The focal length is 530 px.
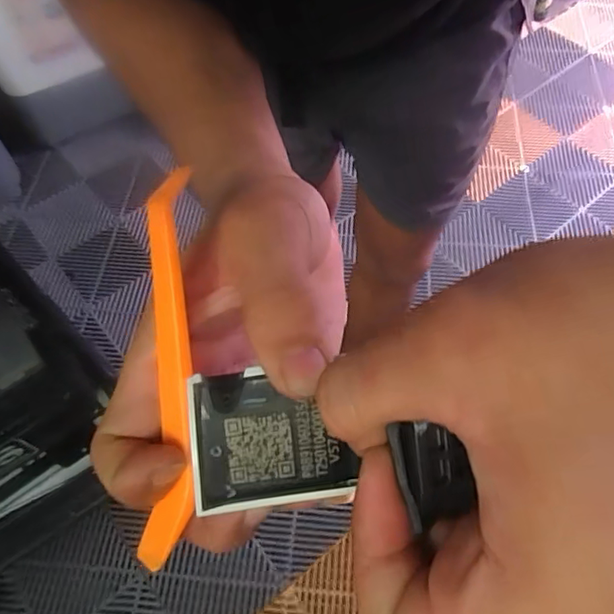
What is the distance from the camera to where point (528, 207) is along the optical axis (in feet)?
4.78

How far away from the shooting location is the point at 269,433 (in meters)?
0.17

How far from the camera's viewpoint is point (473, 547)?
11.2 centimetres

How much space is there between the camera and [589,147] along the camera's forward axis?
61.64 inches

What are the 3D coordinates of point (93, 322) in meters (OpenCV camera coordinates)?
(-0.522, 0.038, 1.290)

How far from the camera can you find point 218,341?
0.645 feet

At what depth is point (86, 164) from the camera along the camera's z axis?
1502mm

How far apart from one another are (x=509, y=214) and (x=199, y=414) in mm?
1453

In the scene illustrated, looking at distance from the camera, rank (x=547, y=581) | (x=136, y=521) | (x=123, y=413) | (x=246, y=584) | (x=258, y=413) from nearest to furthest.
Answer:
(x=547, y=581)
(x=258, y=413)
(x=123, y=413)
(x=246, y=584)
(x=136, y=521)

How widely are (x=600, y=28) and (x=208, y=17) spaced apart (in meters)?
2.12

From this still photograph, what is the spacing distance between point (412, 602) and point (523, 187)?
1545 mm

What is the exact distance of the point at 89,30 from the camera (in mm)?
316

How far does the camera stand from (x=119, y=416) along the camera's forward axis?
0.608 ft

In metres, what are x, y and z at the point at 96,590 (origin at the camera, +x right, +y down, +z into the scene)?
(-0.398, 0.535, 0.996)

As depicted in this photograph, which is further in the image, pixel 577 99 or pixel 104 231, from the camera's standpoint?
pixel 577 99

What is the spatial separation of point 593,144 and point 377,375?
1746 millimetres

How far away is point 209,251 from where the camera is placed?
0.19 meters

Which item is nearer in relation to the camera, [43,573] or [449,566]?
[449,566]

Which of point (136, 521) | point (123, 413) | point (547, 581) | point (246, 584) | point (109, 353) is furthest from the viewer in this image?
point (109, 353)

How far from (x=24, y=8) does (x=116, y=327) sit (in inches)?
28.57

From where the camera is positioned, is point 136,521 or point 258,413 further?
point 136,521

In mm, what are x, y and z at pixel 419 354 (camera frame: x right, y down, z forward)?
(24, 10, 114)

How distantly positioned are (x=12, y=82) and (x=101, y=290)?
1.704 feet
